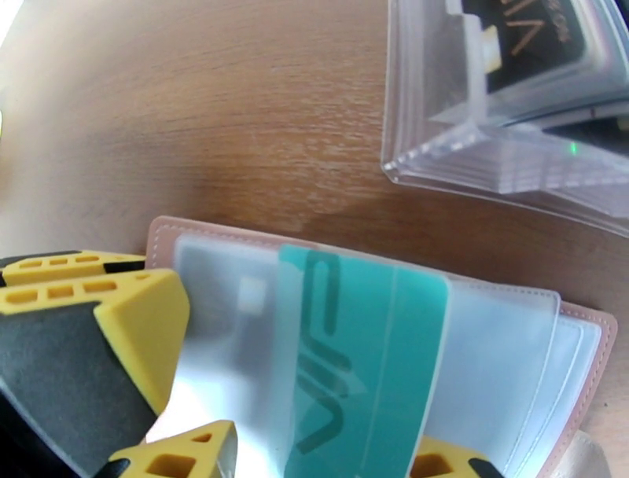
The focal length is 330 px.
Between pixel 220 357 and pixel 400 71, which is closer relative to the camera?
pixel 400 71

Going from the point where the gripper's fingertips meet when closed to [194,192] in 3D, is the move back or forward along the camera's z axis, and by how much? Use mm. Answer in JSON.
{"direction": "forward", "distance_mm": 19}

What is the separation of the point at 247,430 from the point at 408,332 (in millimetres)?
80

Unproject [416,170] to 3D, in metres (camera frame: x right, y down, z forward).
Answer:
(0.030, -0.025, 0.088)

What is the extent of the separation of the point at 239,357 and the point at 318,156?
6.8 cm

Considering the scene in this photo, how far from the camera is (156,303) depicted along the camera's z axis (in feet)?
0.253

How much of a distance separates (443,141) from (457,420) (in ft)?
0.272

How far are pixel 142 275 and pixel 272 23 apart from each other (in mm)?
96

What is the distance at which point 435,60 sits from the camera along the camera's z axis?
0.081m

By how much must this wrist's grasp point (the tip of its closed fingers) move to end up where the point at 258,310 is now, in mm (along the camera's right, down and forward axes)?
(-18, -34, 10)

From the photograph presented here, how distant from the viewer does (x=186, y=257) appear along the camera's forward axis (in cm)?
10.7

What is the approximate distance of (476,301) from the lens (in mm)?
83

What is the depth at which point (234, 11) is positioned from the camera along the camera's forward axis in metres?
0.098

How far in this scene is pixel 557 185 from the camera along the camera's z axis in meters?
0.074

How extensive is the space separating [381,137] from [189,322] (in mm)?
87

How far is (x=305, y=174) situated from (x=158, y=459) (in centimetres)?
8.9

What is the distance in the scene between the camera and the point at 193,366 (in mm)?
111

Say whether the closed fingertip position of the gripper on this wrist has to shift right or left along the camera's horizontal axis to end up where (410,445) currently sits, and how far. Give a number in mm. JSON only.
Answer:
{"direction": "right", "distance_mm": 18}

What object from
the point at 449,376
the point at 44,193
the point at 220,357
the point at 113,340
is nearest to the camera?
the point at 113,340

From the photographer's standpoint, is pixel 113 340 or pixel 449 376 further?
pixel 449 376

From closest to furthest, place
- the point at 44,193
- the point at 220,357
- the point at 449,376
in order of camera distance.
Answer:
1. the point at 449,376
2. the point at 220,357
3. the point at 44,193

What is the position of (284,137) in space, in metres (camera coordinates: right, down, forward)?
(-0.008, -0.038, 0.098)

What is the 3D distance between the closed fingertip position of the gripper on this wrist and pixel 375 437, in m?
0.037

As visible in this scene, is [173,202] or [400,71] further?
[173,202]

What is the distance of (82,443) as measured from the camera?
2.19 inches

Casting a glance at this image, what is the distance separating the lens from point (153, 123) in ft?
0.369

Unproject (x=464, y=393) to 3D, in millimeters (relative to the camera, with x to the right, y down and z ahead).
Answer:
(46, 39, 84)
